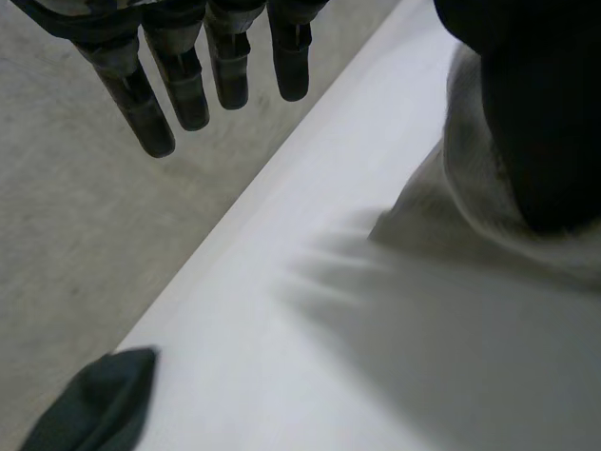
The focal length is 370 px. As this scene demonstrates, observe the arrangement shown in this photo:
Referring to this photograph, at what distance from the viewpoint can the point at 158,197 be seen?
58.7 cm

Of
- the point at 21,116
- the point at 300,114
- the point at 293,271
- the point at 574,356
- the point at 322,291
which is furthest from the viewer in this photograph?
the point at 300,114

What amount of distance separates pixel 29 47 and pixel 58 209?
224mm

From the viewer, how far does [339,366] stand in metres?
0.170

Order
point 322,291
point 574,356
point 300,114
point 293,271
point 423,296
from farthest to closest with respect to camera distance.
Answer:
point 300,114
point 293,271
point 322,291
point 423,296
point 574,356

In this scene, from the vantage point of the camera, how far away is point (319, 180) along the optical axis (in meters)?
0.361

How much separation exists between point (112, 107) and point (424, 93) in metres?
0.458

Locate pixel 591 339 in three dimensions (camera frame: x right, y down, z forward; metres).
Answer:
(0.082, 0.032, 0.104)

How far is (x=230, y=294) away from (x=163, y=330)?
0.141m

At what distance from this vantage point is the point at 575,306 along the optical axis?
0.113m

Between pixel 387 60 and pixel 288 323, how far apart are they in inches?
15.73

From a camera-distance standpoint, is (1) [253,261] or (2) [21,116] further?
(2) [21,116]

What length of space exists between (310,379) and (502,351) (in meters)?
0.091

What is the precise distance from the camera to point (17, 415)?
520mm

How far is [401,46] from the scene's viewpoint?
1.587 feet

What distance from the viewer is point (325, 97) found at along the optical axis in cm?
65.2

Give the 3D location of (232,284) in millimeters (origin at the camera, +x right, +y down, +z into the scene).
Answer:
(-63, 55, 346)

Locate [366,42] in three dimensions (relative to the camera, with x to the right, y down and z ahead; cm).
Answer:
(13.0, -36.0, 73.4)

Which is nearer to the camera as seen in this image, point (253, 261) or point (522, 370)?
point (522, 370)

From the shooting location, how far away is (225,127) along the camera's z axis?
625 mm

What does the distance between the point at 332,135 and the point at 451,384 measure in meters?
0.353

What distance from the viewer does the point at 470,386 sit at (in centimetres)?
12.0

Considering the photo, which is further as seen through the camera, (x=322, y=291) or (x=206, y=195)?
(x=206, y=195)
